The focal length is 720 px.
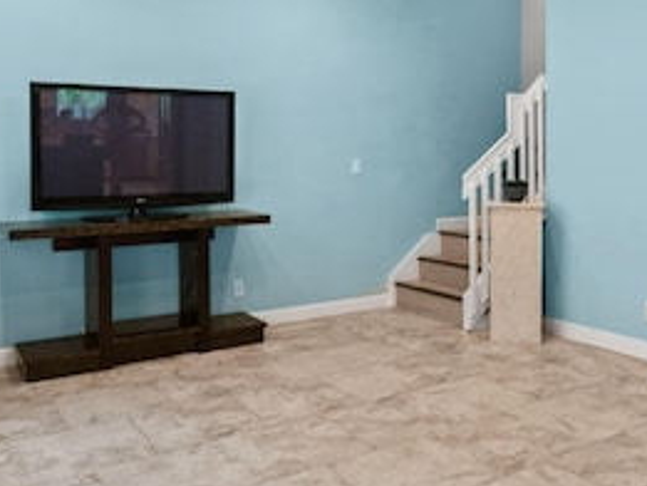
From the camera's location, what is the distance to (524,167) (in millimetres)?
5523

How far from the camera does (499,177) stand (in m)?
5.57

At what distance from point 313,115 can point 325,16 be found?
2.62ft

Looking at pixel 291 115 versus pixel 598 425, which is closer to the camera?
pixel 598 425

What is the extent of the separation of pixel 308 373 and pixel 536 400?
1.34 metres

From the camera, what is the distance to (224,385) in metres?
4.20

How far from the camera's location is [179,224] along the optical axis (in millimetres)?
4602

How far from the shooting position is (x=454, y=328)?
5.38 metres

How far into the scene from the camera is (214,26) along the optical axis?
16.9ft

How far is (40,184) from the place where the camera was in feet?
14.6

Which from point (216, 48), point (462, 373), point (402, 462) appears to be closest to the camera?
point (402, 462)

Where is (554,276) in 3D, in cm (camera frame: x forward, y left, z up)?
(501, -166, -23)

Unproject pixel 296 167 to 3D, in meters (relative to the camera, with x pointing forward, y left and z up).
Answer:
(5.58, 0.19, 0.61)

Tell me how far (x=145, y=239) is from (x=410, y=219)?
239 centimetres

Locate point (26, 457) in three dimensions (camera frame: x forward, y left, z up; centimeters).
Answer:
(335, 126, -90)

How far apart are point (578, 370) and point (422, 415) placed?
120cm

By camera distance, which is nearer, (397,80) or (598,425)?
(598,425)

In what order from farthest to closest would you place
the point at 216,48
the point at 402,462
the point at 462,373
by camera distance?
the point at 216,48 > the point at 462,373 > the point at 402,462

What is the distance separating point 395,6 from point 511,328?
2.86 meters

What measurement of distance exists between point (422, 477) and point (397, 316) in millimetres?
2873

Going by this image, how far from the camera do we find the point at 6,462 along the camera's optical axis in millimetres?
3310

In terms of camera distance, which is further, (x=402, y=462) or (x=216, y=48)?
(x=216, y=48)

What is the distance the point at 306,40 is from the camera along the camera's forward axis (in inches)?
217
